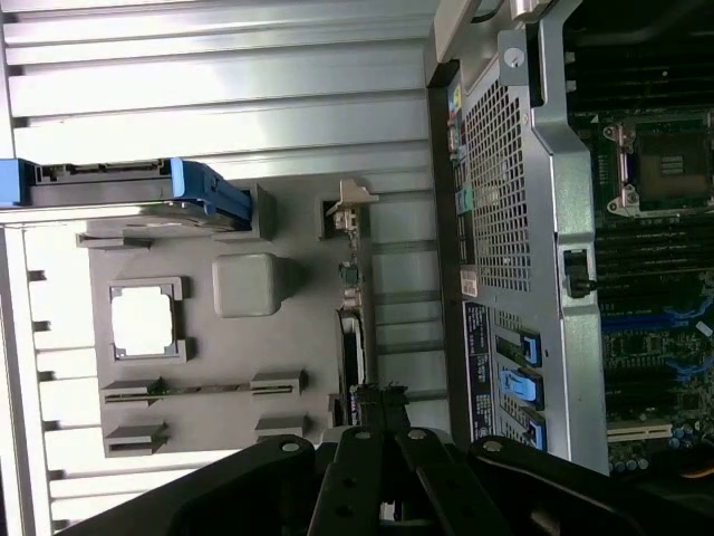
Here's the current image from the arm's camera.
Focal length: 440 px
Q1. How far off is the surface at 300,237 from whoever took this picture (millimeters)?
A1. 341 mm

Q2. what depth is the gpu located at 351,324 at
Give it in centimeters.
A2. 27.0 cm

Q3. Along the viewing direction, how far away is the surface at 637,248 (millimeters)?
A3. 330 mm

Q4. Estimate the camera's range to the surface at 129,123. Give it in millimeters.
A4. 345 mm

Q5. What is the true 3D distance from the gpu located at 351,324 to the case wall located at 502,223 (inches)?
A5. 4.2 in

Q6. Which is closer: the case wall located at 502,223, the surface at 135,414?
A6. the case wall located at 502,223

